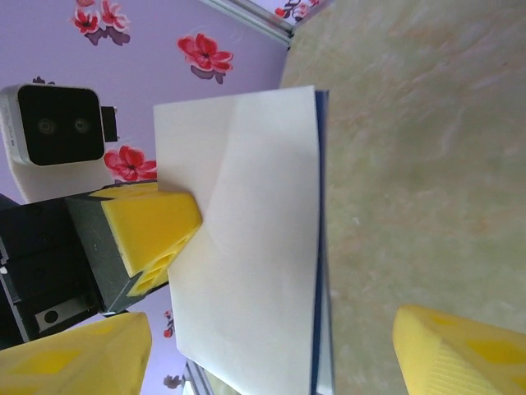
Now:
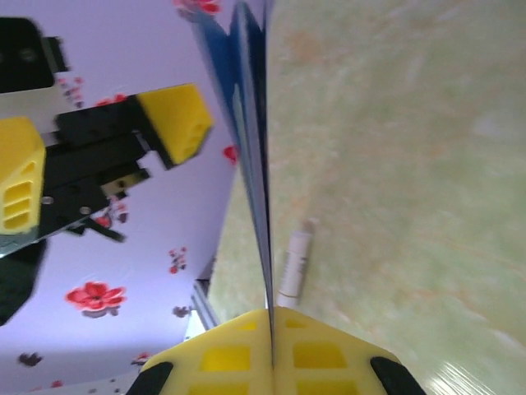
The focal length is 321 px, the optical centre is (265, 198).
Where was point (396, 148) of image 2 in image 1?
[432, 221]
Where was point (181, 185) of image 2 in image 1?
hidden
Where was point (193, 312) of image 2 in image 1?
[186, 383]
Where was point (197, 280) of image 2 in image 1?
hidden
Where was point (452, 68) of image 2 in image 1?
[495, 138]
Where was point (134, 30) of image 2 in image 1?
[145, 84]
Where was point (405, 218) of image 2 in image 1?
[449, 304]
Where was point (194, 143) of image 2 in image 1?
hidden
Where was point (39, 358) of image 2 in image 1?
out of view
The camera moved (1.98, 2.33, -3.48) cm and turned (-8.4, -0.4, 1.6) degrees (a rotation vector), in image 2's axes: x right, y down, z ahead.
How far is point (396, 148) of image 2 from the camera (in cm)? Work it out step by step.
Same point in image 1: (432, 221)
Lens distortion: small
Without the rotation = (432, 221) rotated by (8.4, 0.4, -1.6) degrees = (435, 169)
Disparity in x = 435 - 396 = 39 px
Pixels from centre = 435 - 265 = 170 px
Depth = (focal length · move right - pixels from centre · move ahead) / disparity = (321 · 1.98 - 170 · (-3.48)) / 39 = (635.58 - (-591.6)) / 39 = 1227.18 / 39 = 31.5 cm
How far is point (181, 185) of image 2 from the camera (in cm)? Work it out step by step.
Same point in image 1: hidden, so can't triangulate
Depth by eye ≈ 72.9 cm
